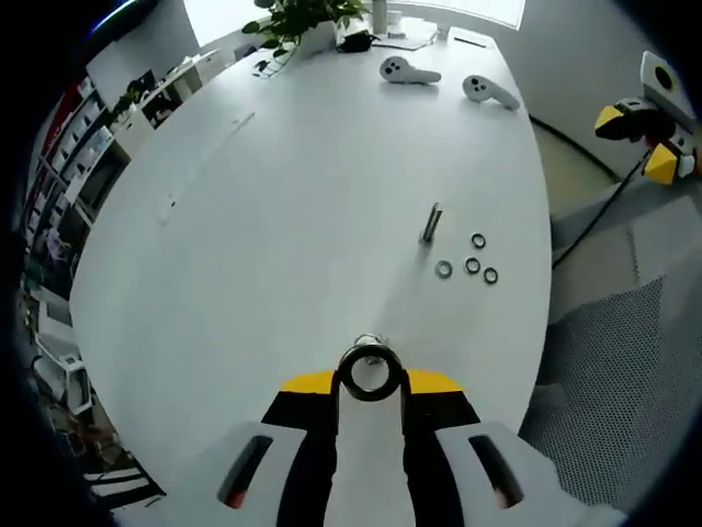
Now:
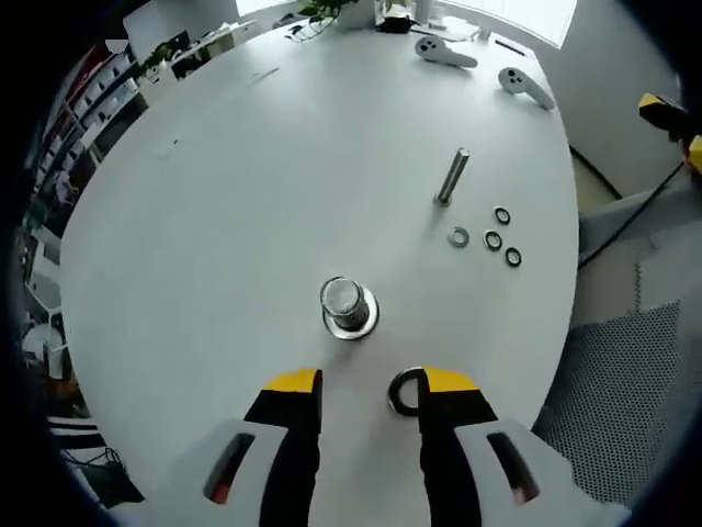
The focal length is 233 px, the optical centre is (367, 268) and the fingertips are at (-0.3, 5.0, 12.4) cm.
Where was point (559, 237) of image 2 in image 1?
[532, 247]
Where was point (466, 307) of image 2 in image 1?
[455, 327]
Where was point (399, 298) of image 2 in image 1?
[401, 329]
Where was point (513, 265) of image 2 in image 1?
[491, 282]
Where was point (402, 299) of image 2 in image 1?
[403, 330]
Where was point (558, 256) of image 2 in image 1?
[531, 266]
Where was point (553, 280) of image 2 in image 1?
[528, 288]
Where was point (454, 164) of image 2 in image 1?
[432, 215]
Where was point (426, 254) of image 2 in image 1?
[417, 289]
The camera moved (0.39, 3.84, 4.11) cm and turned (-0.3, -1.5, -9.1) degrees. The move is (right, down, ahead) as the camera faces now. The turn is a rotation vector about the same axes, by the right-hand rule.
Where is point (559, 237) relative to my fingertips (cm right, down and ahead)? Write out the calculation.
Match in image 1: (532, 247)
Lens distortion: too large to triangulate
Depth by eye ~ 18.6 cm
Right of the camera ~ 20.8 cm
Down from the camera ~ -3.3 cm
Offset = (right, down, depth) - fingertips = (20.8, -3.3, 18.6) - (-0.3, 5.0, 12.4) = (21.1, -8.3, 6.2) cm
Between the fingers? no
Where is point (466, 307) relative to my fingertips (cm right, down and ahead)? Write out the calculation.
Match in image 1: (455, 327)
Lens distortion: too large to triangulate
Depth by eye ~ 16.3 cm
Right of the camera ~ 7.5 cm
Down from the camera ~ 3.0 cm
Offset = (right, down, depth) - fingertips = (7.5, 3.0, 16.3) - (-0.3, 5.0, 12.4) = (7.8, -2.0, 3.9) cm
Between the fingers? no
